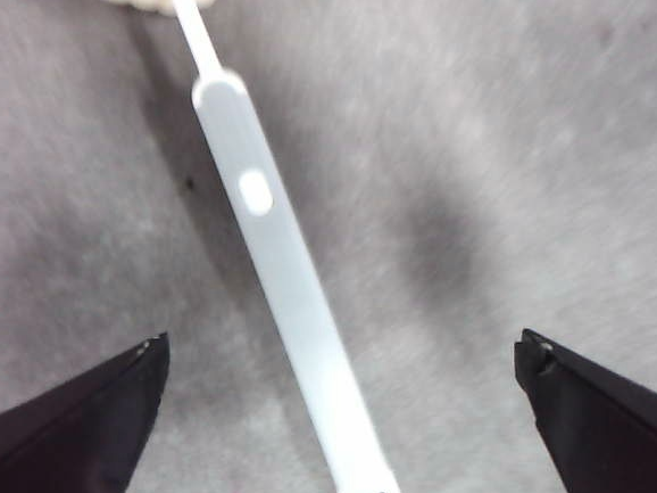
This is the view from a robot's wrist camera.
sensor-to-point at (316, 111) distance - 0.199 metres
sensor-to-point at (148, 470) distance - 0.172 metres
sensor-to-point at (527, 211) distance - 0.205 metres
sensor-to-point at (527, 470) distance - 0.190 metres
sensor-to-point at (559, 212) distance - 0.207 metres
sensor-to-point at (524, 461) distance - 0.190 metres
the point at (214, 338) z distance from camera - 0.181 metres
